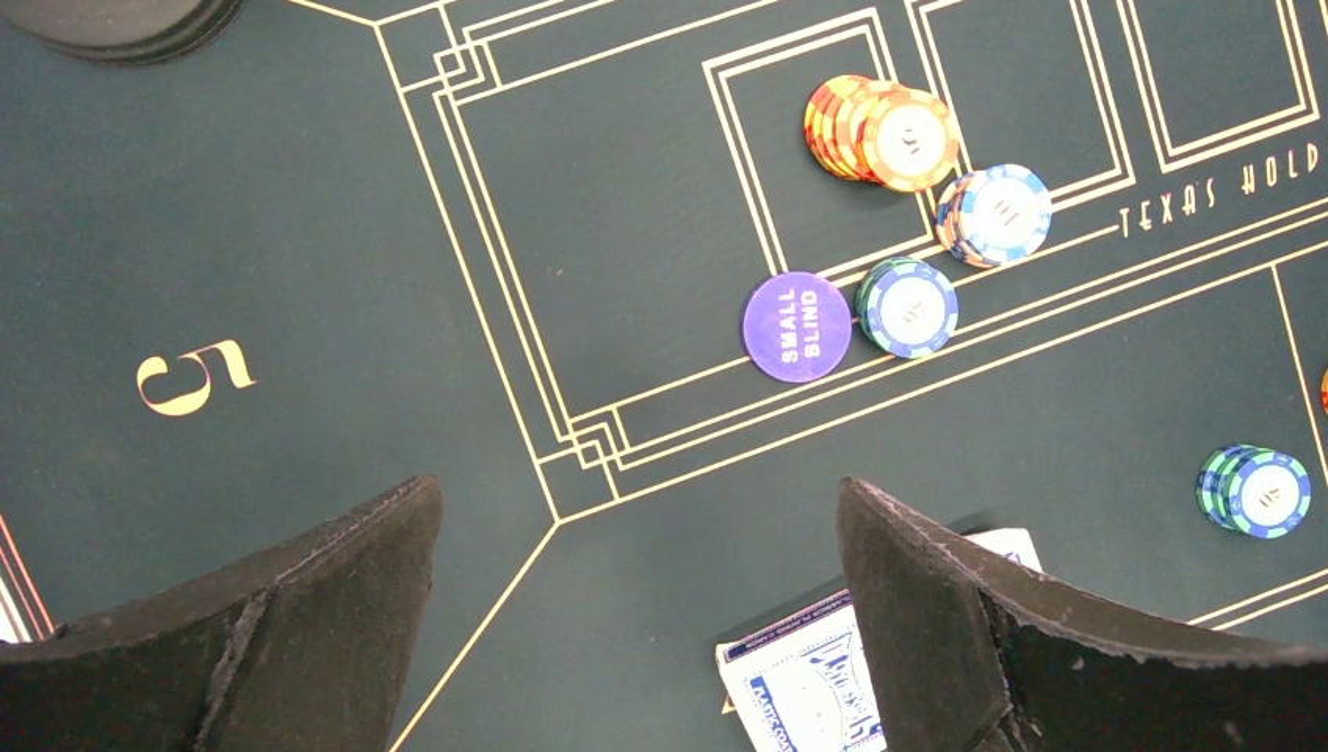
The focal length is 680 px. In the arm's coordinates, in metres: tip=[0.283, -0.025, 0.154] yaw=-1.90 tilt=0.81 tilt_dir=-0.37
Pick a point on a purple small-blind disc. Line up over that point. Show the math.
Purple small-blind disc: pixel (794, 317)
Going straight down, the gripper lands at: (636, 428)
Error right in the picture: about 0.067 m
Error up in the picture: about 0.048 m
Picture right, in the arm's axes = (cos(yaw), sin(yaw)) = (cos(-1.90), sin(-1.90)) = (-0.323, -0.946)
Picture up, in the arm's axes = (-sin(yaw), cos(yaw)) = (0.946, -0.323)
Move = error right * picture right + error up * picture up = 0.067 * (-0.323, -0.946) + 0.048 * (0.946, -0.323) = (0.024, -0.079) m
Goal = tip + move = (0.283, -0.025) + (0.024, -0.079) = (0.307, -0.104) m
Distance to move = sqrt(0.024^2 + (-0.079)^2) = 0.083 m
Lined up before moving (within 0.02 m)? 0.083 >= 0.02, so no
